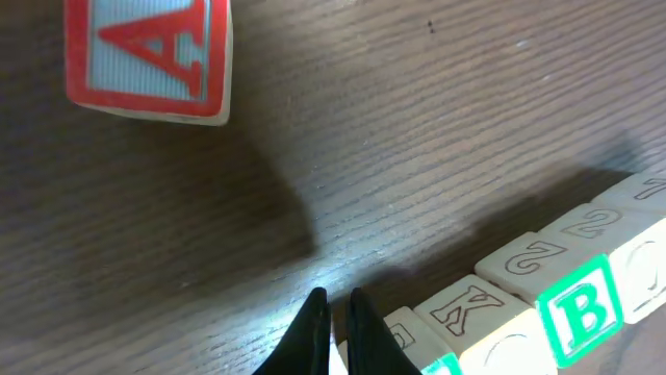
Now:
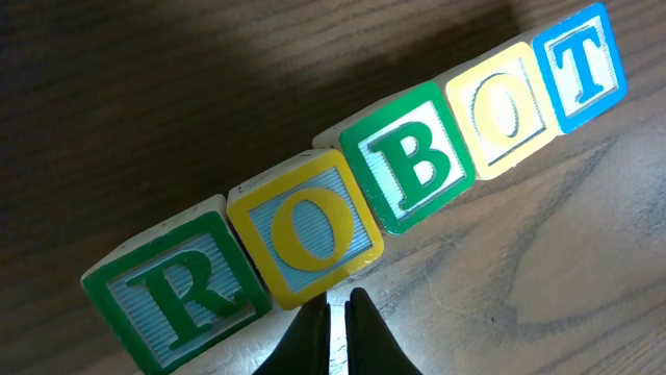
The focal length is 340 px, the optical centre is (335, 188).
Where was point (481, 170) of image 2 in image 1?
[627, 316]
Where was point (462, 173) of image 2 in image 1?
[614, 319]
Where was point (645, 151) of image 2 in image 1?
out of view
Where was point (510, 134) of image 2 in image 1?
[650, 287]
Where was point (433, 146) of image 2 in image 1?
[597, 300]
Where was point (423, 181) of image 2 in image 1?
[586, 327]
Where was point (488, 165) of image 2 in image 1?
[633, 311]
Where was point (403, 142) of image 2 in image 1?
[577, 299]
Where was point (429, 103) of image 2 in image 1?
[598, 269]
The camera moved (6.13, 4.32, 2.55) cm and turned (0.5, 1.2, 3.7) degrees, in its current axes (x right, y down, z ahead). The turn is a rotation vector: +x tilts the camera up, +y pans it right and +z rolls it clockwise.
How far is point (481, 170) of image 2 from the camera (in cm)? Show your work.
Same point in image 1: (627, 316)
Lens distortion: small
Without the rotation = (627, 316) rotated by (-0.5, -1.2, -3.7) degrees = (623, 298)
Disparity in x = 623 - 481 = 142 px
Pixels from centre = 623 - 335 = 288 px
Depth = (focal length × move right - pixels from centre × move ahead) / disparity = (340 × 6.13 - 288 × 2.55) / 142 = (2084.2 - 734.4) / 142 = 1349.8 / 142 = 9.5 cm
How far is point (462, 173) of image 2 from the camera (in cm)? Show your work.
Same point in image 1: (614, 319)
Lens distortion: small
Without the rotation = (614, 319) rotated by (-0.5, -1.2, -3.7) degrees = (611, 302)
Disparity in x = 611 - 462 = 149 px
Pixels from centre = 611 - 335 = 276 px
Depth = (focal length × move right - pixels from centre × move ahead) / disparity = (340 × 6.13 - 276 × 2.55) / 149 = (2084.2 - 703.8) / 149 = 1380.4 / 149 = 9.3 cm
